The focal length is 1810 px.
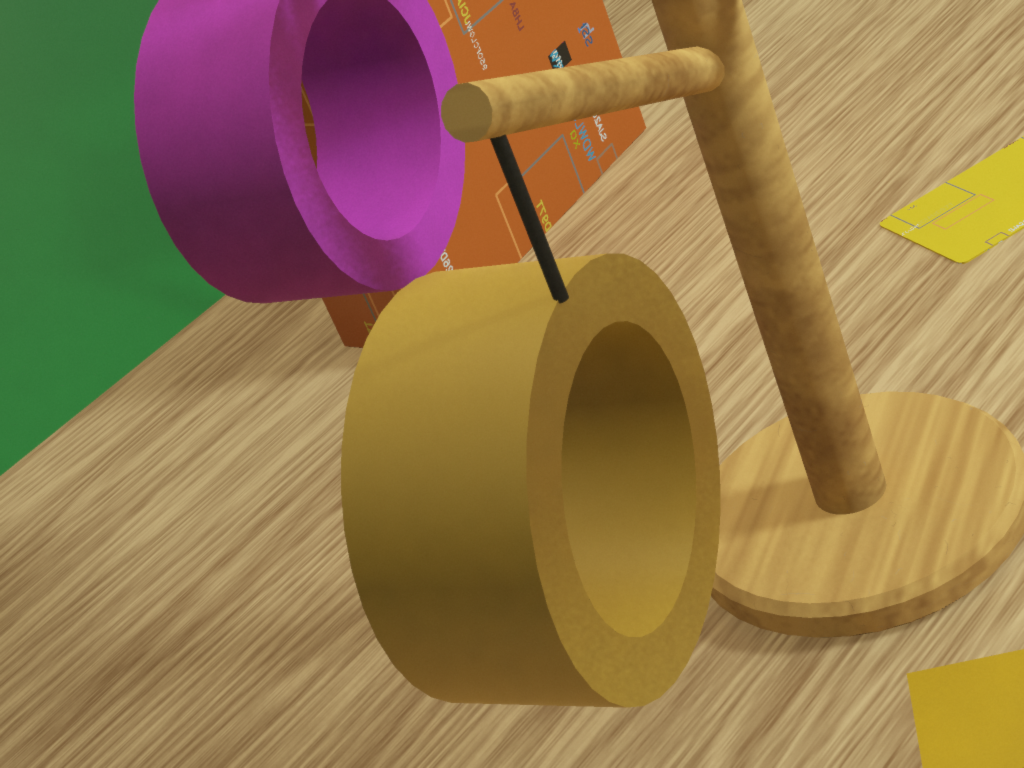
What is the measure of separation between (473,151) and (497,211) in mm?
30

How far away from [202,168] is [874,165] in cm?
34.8

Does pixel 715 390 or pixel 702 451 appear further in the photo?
pixel 715 390

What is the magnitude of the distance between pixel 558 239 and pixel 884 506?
0.934 feet

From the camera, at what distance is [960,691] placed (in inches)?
17.73

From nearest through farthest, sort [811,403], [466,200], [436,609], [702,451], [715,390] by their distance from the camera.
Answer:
[436,609], [702,451], [811,403], [715,390], [466,200]

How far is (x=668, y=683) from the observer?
0.446 meters

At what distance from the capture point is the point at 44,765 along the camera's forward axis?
0.621m

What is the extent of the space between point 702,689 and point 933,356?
16.7 cm

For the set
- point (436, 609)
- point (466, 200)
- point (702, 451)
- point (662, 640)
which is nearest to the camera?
point (436, 609)

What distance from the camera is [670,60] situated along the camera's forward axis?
45.4cm

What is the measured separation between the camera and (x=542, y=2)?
31.44 inches

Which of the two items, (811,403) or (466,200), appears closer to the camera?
(811,403)

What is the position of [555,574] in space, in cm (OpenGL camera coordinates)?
(1.0, -4.2, -39.7)

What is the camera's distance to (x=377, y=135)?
589 millimetres

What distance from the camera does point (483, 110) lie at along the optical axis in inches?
14.69

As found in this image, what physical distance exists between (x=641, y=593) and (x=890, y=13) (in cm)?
50.3

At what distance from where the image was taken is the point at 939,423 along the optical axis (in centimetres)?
58.2

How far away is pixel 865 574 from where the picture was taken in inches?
21.08

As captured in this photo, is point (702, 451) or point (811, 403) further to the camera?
point (811, 403)

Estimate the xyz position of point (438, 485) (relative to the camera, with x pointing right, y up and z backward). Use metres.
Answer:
(-0.016, -0.022, -0.398)

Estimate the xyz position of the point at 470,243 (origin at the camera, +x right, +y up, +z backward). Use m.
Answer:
(-0.018, 0.060, -0.774)

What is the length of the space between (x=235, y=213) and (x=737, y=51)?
0.488 ft
